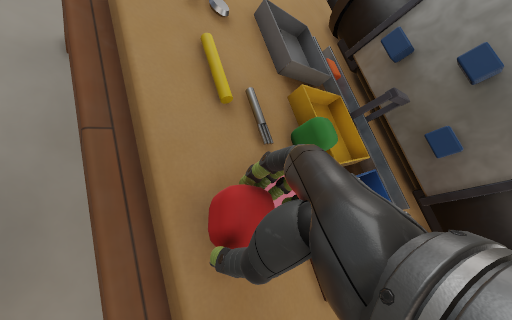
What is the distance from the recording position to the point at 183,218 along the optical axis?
211 millimetres

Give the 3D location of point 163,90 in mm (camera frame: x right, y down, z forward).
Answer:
(-118, -89, 255)

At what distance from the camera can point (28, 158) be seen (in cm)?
73.3

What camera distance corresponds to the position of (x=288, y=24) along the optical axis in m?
0.557

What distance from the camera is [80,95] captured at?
241 millimetres

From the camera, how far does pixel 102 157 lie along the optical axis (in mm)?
230

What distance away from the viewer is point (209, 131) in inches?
10.86

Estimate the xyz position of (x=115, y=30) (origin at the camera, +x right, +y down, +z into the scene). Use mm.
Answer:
(-199, -184, 284)

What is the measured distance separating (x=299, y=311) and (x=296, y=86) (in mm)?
446

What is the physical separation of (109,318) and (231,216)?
0.505 feet

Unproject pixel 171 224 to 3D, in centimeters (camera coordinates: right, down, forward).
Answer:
(-8.5, 6.5, 20.2)

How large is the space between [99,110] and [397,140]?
2.711 ft

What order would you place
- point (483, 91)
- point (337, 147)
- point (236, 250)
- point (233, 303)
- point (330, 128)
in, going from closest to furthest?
point (236, 250)
point (233, 303)
point (330, 128)
point (337, 147)
point (483, 91)

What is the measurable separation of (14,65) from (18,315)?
91.1 cm

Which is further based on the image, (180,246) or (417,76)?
(417,76)

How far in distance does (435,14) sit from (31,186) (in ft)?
4.739

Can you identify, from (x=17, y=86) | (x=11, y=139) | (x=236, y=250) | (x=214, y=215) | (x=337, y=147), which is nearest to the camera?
(x=236, y=250)

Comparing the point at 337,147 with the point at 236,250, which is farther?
the point at 337,147

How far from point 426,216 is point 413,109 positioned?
388 mm

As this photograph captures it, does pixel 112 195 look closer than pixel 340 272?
No

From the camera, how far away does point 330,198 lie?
0.284 ft

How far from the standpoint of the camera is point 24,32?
87.3 centimetres

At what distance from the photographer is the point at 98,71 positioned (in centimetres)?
26.4
